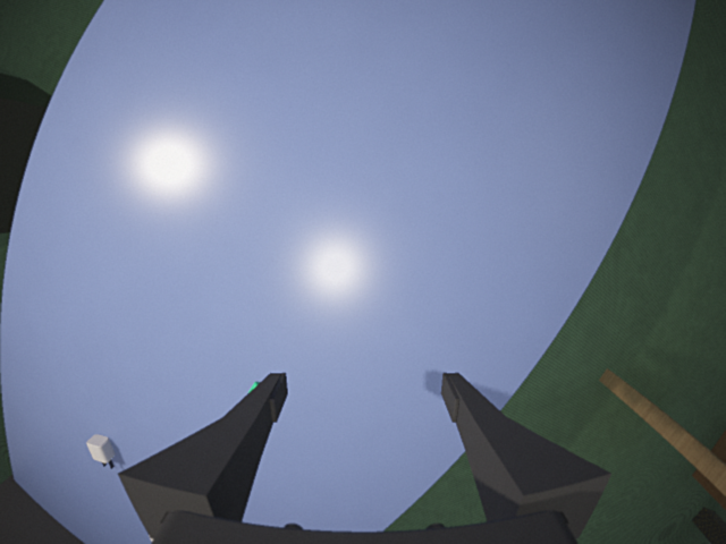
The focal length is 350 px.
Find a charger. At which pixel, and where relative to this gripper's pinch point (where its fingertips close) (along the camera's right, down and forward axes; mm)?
(101, 449), offset (-284, 136, 101)

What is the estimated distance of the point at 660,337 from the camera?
1.048 m

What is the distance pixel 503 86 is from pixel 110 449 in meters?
0.513

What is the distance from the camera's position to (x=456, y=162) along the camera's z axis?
0.229 metres

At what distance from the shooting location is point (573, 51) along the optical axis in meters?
0.206

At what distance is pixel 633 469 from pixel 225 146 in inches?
80.41

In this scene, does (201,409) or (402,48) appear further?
(201,409)

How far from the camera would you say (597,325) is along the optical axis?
1.047 metres

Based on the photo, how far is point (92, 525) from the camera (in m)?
0.335

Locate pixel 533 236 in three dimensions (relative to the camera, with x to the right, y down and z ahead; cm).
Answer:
(12.6, -2.6, 23.6)

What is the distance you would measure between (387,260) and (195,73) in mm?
209

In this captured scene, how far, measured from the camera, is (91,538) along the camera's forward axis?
1.139 feet

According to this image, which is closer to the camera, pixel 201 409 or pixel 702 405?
pixel 201 409

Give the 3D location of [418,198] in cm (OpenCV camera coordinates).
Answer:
(3.8, -5.0, 23.4)

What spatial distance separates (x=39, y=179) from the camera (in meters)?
0.239

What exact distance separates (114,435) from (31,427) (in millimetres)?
205

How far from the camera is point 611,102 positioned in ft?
0.697
